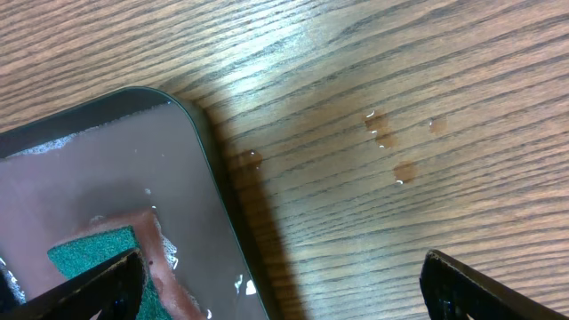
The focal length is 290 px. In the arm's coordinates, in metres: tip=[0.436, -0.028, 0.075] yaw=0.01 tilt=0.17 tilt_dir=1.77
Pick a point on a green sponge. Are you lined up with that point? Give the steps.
Green sponge: at (82, 253)
Going straight down, the gripper lands at: (286, 183)
Error right in the picture ≈ -0.128 m
Error up in the picture ≈ -0.047 m
Picture right, in the arm's axes = (cos(yaw), sin(yaw)) = (cos(0.01), sin(0.01)) = (1.000, 0.010)
Picture up, in the arm's axes = (-sin(yaw), cos(yaw)) = (-0.010, 1.000)
Move = error right · picture right + error up · picture up = -0.128 · (1.000, 0.010) + (-0.047) · (-0.010, 1.000) = (-0.128, -0.048) m
Goal = tip + move = (0.436, -0.028) + (-0.128, -0.048) = (0.308, -0.076) m
Length of the move = √((-0.128)² + (-0.048)²) = 0.137 m
Lined up (within 0.02 m)? 0.137 ≥ 0.02, so no
